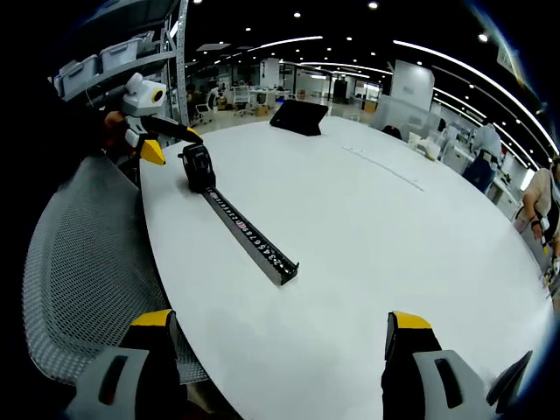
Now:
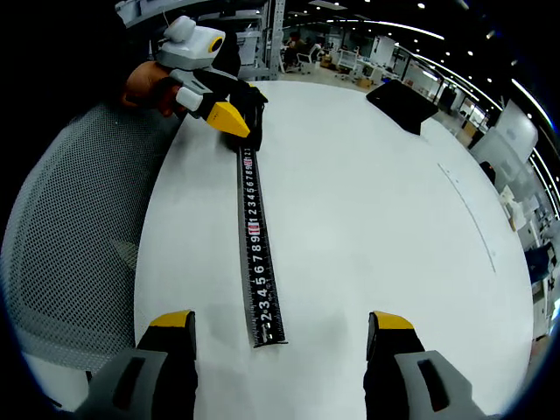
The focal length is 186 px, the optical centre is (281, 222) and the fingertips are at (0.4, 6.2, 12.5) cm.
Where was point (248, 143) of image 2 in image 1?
[206, 183]
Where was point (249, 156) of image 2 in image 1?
[212, 191]
